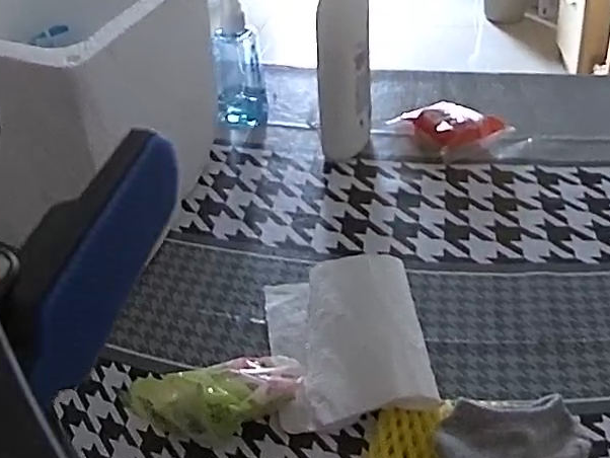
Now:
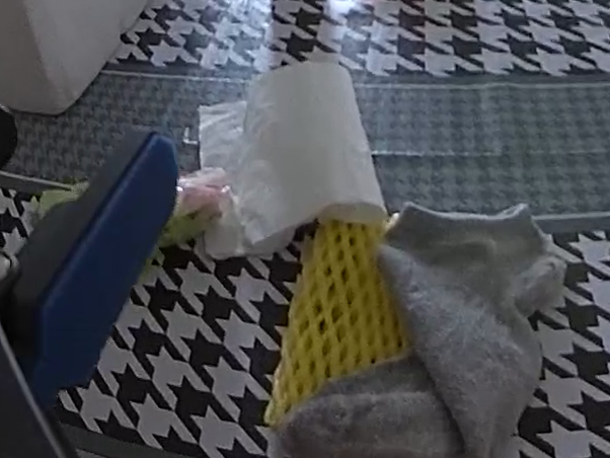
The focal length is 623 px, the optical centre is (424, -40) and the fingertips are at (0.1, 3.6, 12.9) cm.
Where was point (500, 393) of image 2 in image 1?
out of view
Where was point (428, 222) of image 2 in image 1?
[477, 414]
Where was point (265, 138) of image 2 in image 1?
[331, 328]
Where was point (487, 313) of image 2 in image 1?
out of view
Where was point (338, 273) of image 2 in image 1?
[400, 452]
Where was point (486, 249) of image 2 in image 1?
[526, 436]
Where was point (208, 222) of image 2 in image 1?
[282, 404]
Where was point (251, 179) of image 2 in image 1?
[320, 366]
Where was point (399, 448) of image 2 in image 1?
out of view
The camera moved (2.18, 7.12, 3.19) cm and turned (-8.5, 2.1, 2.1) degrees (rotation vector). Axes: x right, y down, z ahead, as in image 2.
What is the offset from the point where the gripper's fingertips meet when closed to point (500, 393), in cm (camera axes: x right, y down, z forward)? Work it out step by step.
Same point in image 1: out of view, so can't triangulate
Estimated depth ≈ 16.9 cm
Right of the camera ≈ 2.5 cm
Down from the camera ≈ 14.4 cm
Offset = (right, down, depth) − fingertips = (2.5, 14.4, 16.9) − (0.1, 3.6, 12.9) = (2.4, 10.8, 4.0) cm
Is that point where the fingertips would close? no
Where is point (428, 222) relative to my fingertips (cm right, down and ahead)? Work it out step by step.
Same point in image 1: (477, 414)
Lens distortion: too large to triangulate
Estimated depth ≈ 23.3 cm
Right of the camera ≈ 0.1 cm
Down from the camera ≈ 10.5 cm
Offset = (right, down, depth) − fingertips = (0.1, 10.5, 23.3) − (0.1, 3.6, 12.9) = (0.0, 6.9, 10.4) cm
Is that point where the fingertips would close? no
